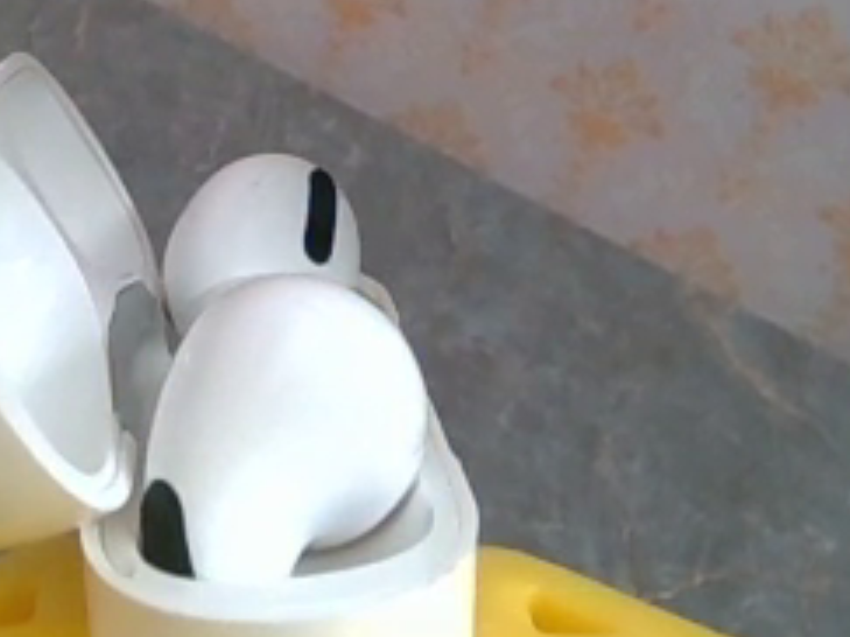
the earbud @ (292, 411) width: 1.4 centimetres
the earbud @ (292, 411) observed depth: 6.9 centimetres
